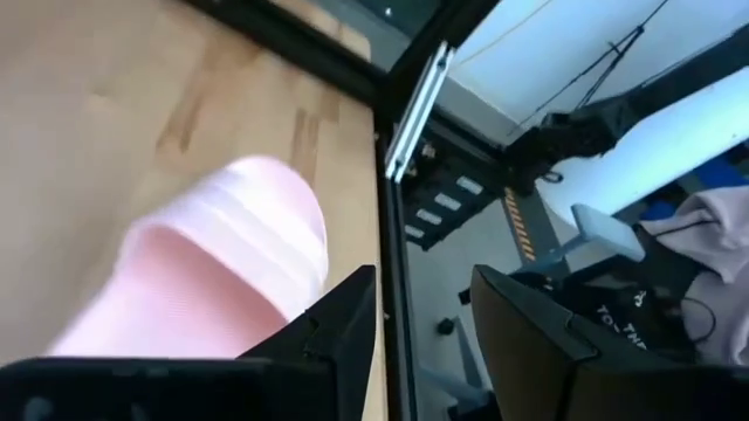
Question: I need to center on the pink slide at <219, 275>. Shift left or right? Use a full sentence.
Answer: In the photo, the pink slide at <219, 275> is found to the left of the gripper.

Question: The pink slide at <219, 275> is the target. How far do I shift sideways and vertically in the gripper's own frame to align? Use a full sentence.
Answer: The sideways and vertical offset from the gripper's axis to the pink slide at <219, 275> is 9.3 cm to the left and 4.2 cm down.

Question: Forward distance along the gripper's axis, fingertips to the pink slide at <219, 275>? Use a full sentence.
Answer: The gripper's remaining advance to be level with the pink slide at <219, 275> is 7.8 cm.

